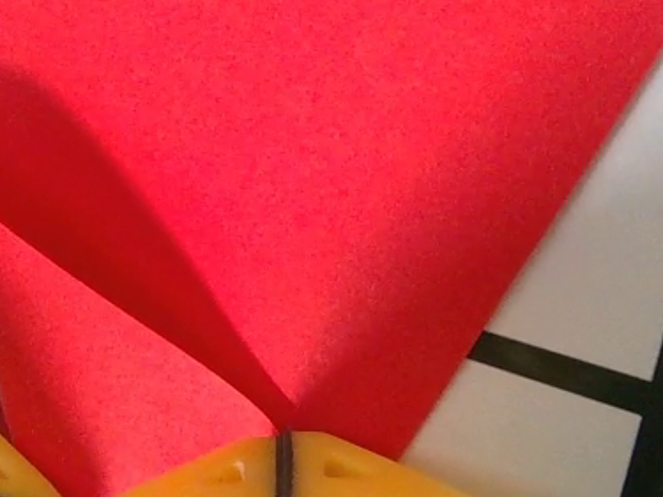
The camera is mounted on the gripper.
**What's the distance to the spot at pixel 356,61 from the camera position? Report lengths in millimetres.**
About 84 millimetres.

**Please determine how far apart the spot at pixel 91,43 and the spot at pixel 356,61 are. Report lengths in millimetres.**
Roughly 44 millimetres.

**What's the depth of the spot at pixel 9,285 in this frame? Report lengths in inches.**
Roughly 4.2 inches from the viewpoint.

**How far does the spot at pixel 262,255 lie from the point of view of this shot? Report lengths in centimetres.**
About 9.4 centimetres.

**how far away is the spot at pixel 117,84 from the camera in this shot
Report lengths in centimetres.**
Its depth is about 10.1 centimetres.

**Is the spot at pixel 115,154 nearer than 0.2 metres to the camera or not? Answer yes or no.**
Yes.

